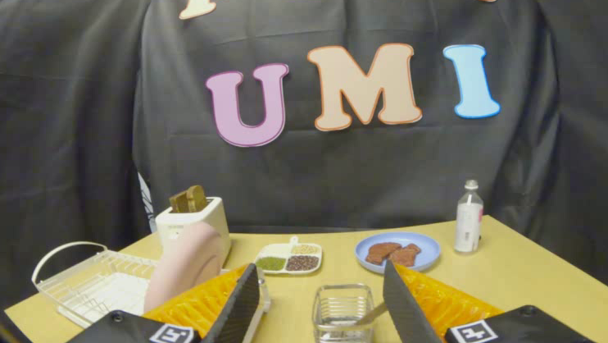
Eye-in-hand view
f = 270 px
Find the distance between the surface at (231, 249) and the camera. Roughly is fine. roughly 70 cm
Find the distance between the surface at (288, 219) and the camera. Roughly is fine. roughly 94 cm
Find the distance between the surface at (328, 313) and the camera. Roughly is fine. roughly 35 cm
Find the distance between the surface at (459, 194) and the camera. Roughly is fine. roughly 79 cm
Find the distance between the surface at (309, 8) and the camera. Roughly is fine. roughly 84 cm
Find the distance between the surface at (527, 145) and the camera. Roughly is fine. roughly 70 cm
